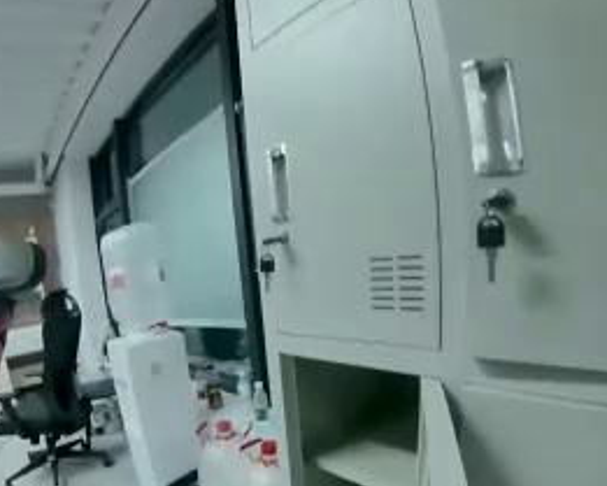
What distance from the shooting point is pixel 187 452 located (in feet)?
4.444

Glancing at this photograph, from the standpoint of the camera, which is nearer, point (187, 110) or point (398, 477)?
point (398, 477)

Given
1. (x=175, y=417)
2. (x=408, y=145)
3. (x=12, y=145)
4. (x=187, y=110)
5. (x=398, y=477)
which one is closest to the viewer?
(x=408, y=145)

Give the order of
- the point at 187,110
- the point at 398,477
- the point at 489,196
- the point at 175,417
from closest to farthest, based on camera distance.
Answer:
1. the point at 489,196
2. the point at 398,477
3. the point at 175,417
4. the point at 187,110

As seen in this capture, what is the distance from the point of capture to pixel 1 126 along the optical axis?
2.886m

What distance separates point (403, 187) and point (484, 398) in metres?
0.229

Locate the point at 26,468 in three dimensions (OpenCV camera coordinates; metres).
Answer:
(-1.691, 1.234, 1.452)

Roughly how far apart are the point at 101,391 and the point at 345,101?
2513mm

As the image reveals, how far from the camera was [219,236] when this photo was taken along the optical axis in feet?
6.463

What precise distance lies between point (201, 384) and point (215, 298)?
0.527 m

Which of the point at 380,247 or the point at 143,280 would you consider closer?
the point at 380,247

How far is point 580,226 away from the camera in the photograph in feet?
0.831

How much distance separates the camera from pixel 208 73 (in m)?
2.080

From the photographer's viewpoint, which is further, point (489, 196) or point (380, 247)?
point (380, 247)

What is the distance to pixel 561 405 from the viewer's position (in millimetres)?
249

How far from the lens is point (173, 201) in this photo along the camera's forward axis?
236.2 centimetres

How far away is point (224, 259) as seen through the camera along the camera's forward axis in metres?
1.955

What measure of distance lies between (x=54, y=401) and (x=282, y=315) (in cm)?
177.0

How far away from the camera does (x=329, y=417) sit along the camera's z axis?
594 millimetres

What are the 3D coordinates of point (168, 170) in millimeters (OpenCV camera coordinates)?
(-911, -524, 2408)

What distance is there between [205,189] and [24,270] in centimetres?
199.4

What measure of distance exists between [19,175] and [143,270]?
375.0cm

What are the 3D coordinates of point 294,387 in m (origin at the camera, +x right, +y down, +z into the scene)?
(-0.014, 0.226, 0.522)
